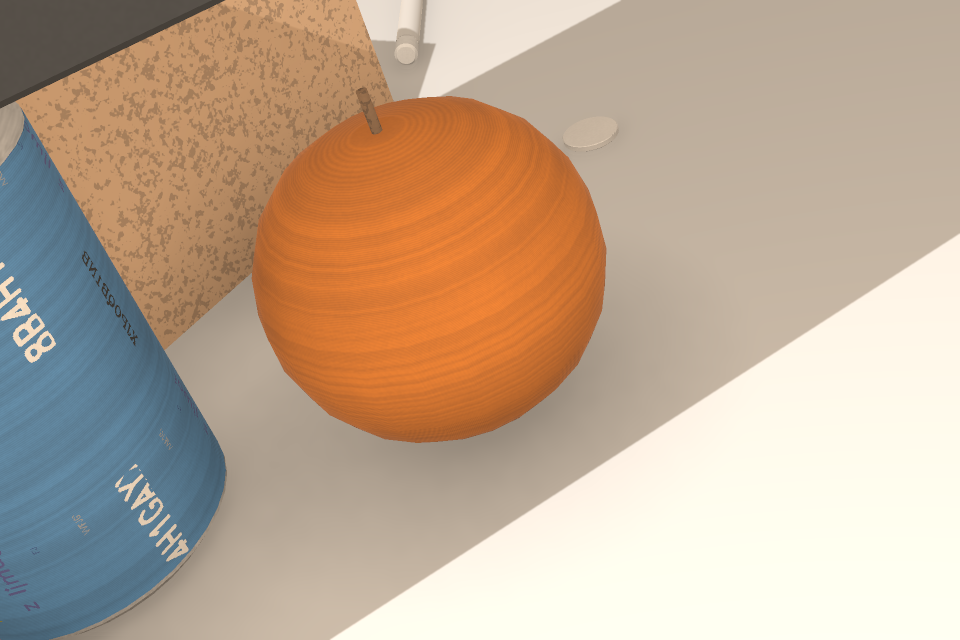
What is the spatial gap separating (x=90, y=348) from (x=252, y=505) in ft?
0.211

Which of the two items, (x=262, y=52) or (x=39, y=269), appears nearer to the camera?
(x=39, y=269)

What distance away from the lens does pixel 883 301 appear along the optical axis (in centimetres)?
27.9

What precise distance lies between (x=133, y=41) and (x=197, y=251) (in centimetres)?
23.1

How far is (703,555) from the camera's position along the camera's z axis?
0.236 meters

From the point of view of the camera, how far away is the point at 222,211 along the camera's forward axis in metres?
0.361

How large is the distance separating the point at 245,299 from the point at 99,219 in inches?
2.11

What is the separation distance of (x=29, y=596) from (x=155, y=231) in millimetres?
123

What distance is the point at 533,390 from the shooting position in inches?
10.07

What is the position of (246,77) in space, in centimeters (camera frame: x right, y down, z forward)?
(-7.2, -7.5, 35.8)

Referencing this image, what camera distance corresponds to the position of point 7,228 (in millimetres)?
224

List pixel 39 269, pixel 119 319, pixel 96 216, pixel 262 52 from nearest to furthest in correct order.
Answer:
pixel 39 269
pixel 119 319
pixel 96 216
pixel 262 52

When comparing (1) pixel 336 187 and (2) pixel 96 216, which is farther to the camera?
(2) pixel 96 216

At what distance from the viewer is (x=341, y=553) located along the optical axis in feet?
0.872

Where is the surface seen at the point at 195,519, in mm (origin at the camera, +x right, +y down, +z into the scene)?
(-67, 47, 274)

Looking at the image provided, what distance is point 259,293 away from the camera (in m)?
0.259

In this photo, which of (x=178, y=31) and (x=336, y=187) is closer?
(x=336, y=187)

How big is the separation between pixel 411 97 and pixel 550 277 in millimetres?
215

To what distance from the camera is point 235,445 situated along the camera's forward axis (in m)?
0.308

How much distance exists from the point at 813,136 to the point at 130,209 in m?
0.200

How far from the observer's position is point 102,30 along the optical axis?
0.419 feet

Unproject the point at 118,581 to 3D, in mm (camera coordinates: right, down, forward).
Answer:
(-81, 59, 261)

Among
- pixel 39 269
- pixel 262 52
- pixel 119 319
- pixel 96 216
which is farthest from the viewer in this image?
pixel 262 52
